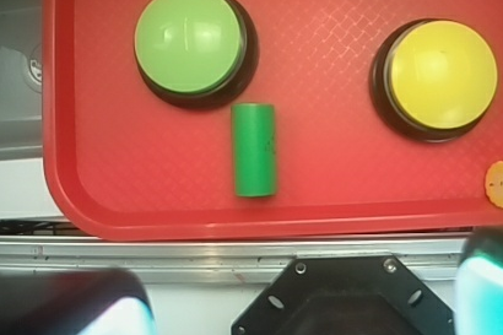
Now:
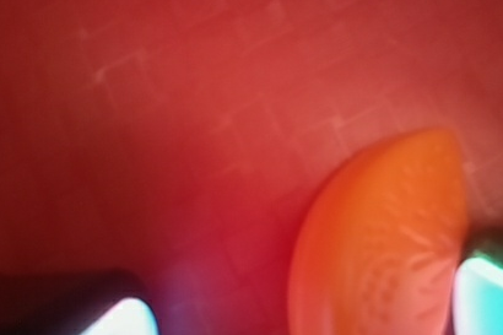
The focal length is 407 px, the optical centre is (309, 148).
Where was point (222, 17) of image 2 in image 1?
out of view
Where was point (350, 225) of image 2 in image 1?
out of view
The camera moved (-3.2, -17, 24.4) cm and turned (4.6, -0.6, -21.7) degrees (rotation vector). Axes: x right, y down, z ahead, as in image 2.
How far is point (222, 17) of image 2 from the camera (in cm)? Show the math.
In image 1: out of view, so can't triangulate
Depth ~ 6.7 cm
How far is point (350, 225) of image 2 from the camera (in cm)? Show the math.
In image 1: out of view, so can't triangulate
Depth ~ 5.9 cm
